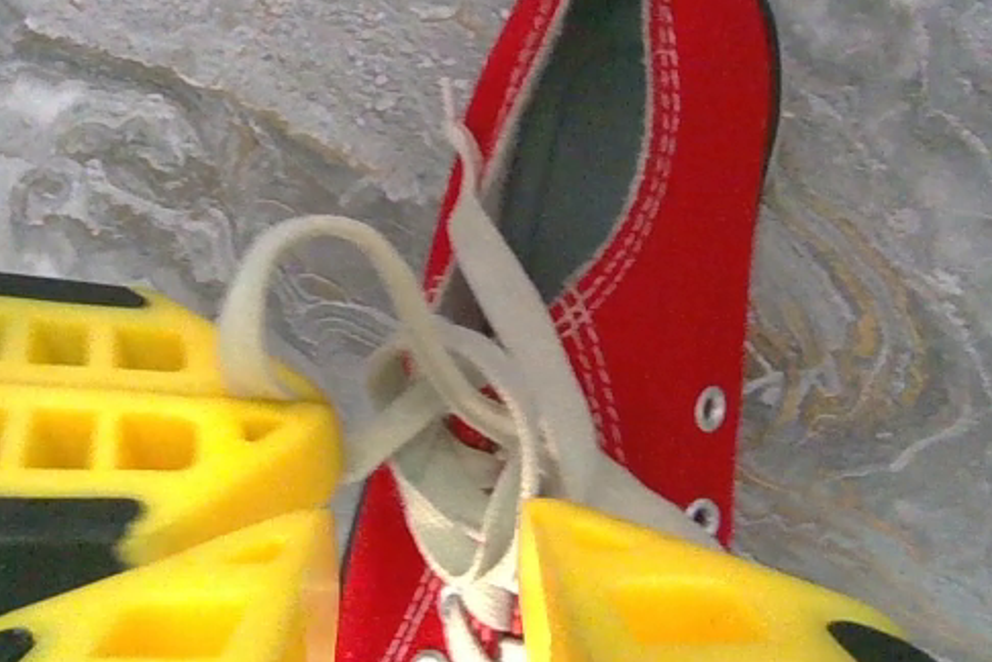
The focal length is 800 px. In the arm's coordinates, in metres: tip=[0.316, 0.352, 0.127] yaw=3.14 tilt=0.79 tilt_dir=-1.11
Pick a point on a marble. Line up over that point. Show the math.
Marble: at (115, 11)
Spot straight below the gripper: (611, 489)
Error right in the picture ≈ -0.158 m
Error up in the picture ≈ 0.161 m
Picture right, in the arm's axes = (cos(yaw), sin(yaw)) = (cos(3.14), sin(3.14)) = (-1.000, 0.002)
Picture up, in the arm's axes = (-sin(yaw), cos(yaw)) = (-0.002, -1.000)
Move = error right · picture right + error up · picture up = -0.158 · (-1.000, 0.002) + 0.161 · (-0.002, -1.000) = (0.158, -0.161) m
New position = tip + move = (0.316, 0.352) + (0.158, -0.161) = (0.474, 0.191) m
Distance to move = √(0.158² + (-0.161)²) = 0.226 m
Lined up before moving (within 0.02 m)? 0.226 ≥ 0.02, so no
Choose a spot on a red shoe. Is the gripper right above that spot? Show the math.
Red shoe: at (623, 113)
Spot straight below the gripper: (611, 489)
Error right in the picture ≈ 0.019 m
Error up in the picture ≈ 0.070 m
Picture right, in the arm's axes = (cos(yaw), sin(yaw)) = (cos(3.14), sin(3.14)) = (-1.000, 0.002)
Picture up, in the arm's axes = (-sin(yaw), cos(yaw)) = (-0.002, -1.000)
Move = error right · picture right + error up · picture up = 0.019 · (-1.000, 0.002) + 0.070 · (-0.002, -1.000) = (-0.019, -0.070) m
New position = tip + move = (0.316, 0.352) + (-0.019, -0.070) = (0.297, 0.282) m
Distance to move = √((-0.019)² + (-0.070)²) = 0.073 m
Lined up (within 0.02 m)? 0.073 ≥ 0.02, so no
